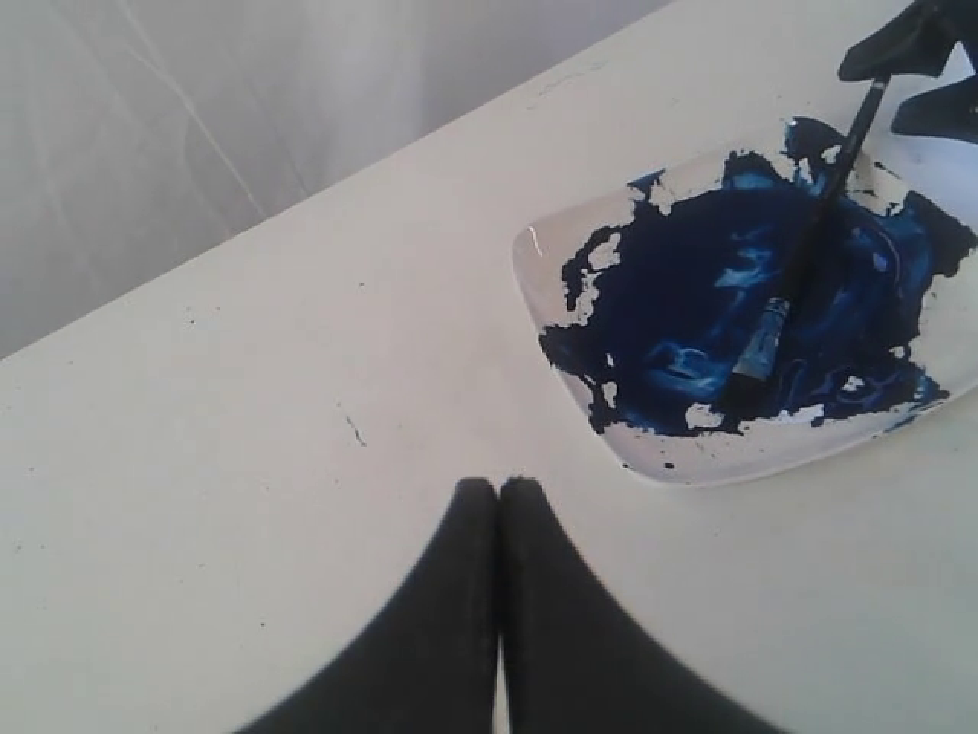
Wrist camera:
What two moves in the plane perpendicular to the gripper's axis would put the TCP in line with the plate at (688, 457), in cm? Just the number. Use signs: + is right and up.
[10.1, -12.3]

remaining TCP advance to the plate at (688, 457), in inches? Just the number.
9.4

